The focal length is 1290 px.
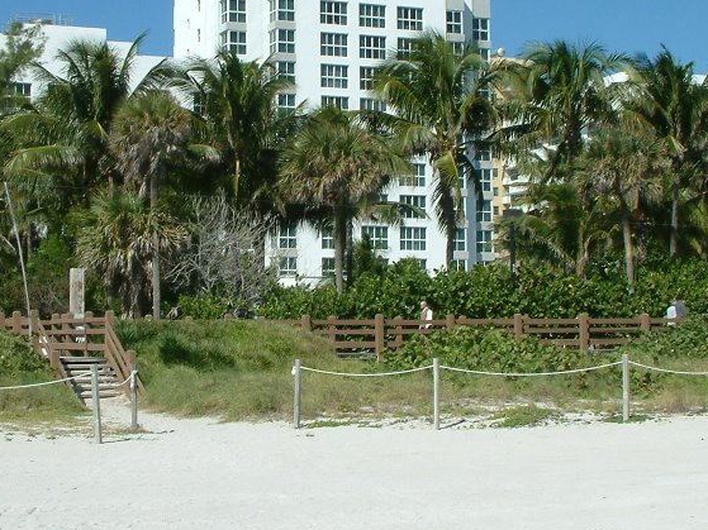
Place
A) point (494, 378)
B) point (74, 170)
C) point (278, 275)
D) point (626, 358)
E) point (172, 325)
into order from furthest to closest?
point (278, 275)
point (74, 170)
point (172, 325)
point (494, 378)
point (626, 358)

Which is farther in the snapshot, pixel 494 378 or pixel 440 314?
pixel 440 314

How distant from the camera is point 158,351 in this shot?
30069 mm

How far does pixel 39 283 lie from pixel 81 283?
738 inches

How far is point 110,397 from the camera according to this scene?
26.3 meters

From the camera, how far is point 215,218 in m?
43.9

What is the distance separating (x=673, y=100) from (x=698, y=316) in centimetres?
1595

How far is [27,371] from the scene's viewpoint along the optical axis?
26.9 meters

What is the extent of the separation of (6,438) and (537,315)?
20.6 m

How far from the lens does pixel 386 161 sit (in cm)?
4079

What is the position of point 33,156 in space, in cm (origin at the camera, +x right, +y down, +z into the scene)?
(-1028, -349, 4103)

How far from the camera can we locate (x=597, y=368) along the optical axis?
89.1 ft

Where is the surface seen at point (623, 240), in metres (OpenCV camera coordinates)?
(10.55, -0.95, 50.95)

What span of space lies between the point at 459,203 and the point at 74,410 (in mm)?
23955

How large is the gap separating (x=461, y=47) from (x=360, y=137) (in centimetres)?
924

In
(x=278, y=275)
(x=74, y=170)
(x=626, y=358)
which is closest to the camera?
(x=626, y=358)

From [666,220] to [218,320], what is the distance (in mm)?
25152

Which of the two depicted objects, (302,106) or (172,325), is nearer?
(172,325)

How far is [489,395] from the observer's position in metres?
25.3

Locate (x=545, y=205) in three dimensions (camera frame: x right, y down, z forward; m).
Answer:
(7.76, -2.43, 52.70)

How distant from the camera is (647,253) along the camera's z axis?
171ft

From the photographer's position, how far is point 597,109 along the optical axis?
47497 millimetres

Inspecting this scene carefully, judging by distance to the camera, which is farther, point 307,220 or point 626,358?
point 307,220
